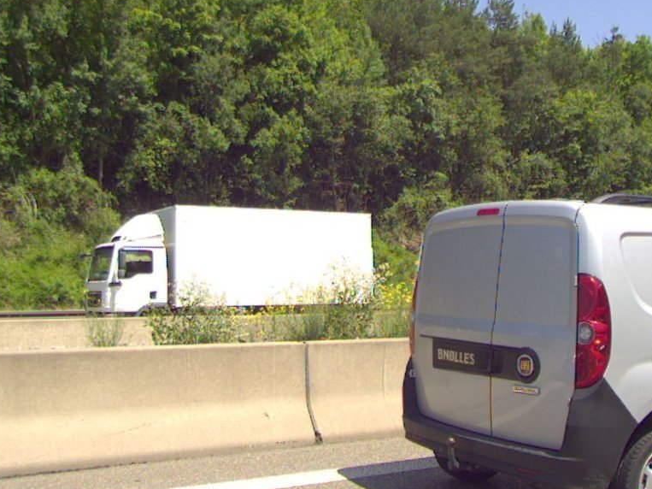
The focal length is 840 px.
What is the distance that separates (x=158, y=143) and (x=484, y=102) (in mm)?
19954

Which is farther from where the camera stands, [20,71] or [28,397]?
[20,71]

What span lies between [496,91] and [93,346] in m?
49.9

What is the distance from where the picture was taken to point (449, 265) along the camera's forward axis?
200 inches

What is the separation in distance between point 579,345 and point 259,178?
3686 cm

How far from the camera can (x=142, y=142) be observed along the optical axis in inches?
1487

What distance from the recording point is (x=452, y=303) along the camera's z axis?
499cm

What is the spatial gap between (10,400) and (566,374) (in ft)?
12.5

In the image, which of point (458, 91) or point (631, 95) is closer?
point (458, 91)

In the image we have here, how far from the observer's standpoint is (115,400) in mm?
6299

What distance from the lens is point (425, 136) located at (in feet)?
156

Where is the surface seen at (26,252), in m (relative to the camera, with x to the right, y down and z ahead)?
(-11.54, 0.32, 32.44)

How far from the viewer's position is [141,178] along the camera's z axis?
4103cm

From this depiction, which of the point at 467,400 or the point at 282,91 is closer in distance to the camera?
the point at 467,400

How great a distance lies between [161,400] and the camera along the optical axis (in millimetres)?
6410

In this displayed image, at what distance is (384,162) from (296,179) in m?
6.88

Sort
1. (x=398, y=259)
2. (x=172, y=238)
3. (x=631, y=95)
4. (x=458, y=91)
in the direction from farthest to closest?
(x=631, y=95), (x=458, y=91), (x=172, y=238), (x=398, y=259)

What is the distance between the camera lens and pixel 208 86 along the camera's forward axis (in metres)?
37.7

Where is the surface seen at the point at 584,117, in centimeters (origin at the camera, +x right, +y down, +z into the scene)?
(1553, -730, 5078)

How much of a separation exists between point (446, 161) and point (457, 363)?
44878mm

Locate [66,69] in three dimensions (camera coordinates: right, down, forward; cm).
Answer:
(-1088, -703, 3534)

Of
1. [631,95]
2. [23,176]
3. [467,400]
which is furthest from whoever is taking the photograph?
[631,95]

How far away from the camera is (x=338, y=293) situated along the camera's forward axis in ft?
28.1
